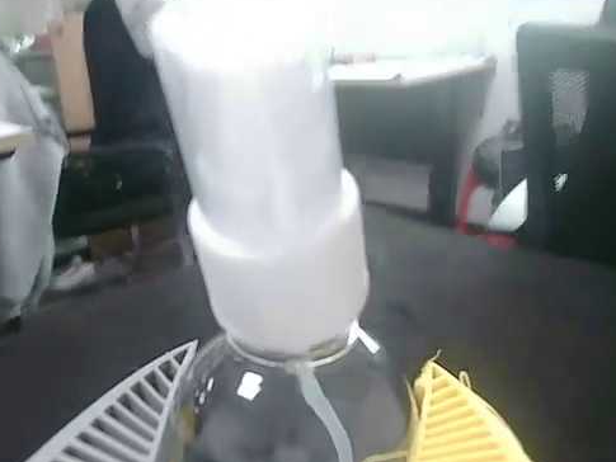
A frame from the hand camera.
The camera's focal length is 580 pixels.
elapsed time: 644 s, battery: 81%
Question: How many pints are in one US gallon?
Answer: 8 pints

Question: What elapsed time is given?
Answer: The elapsed time is 644 s.

Question: Okay, the capped bottle seen at [259, 458] versus point [478, 28]: which one's closer to the camera? Reply in plain English.
Answer: The capped bottle seen at [259, 458] is closer.

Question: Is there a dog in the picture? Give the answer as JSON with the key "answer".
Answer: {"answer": "no"}

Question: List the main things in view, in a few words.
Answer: Bottle, two gripper fingers, chairs, desk, dark surface

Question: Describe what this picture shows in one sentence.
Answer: A clear bottle with a white collar and a translucent top stands between a grey and a yellow gripper finger, with office furniture blurred in the background.

Question: From this vantage point, how far off is point [551, 359]? Answer in inches. Reply in plain English.
Answer: It's about 12.7 inches away.

Question: What's the z-distance of point [4, 121] from the camera? Answer in inches. Reply in plain English.
Answer: It's about 53.5 inches away.

